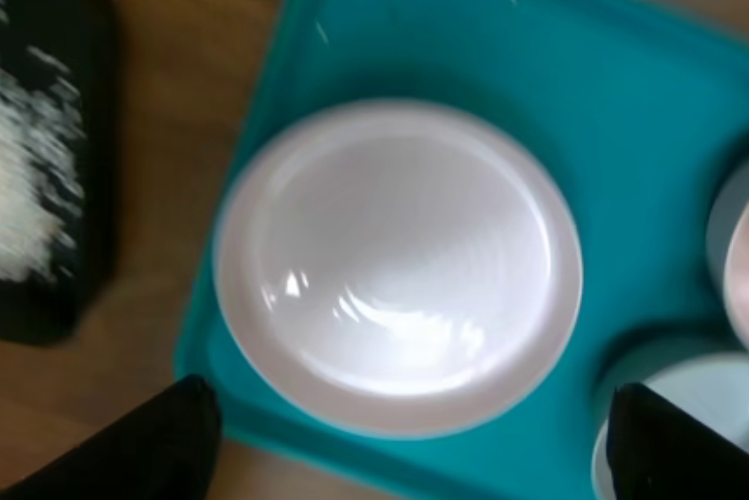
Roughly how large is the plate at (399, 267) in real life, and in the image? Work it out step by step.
True span ≈ 18.6 cm
Opposite edges: (215, 269), (580, 269)
Span in pixels = 580 - 215 = 365 px
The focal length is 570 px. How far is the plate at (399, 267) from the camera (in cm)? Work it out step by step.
Depth = focal length * true span / span in pixels = 570 * 18.6 / 365 = 29.0 cm
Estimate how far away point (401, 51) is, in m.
0.268
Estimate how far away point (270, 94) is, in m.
0.276
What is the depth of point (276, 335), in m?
0.309
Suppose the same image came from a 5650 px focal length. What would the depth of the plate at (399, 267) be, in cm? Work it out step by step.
Depth = focal length * true span / span in pixels = 5650 * 18.6 / 365 = 287.9 cm
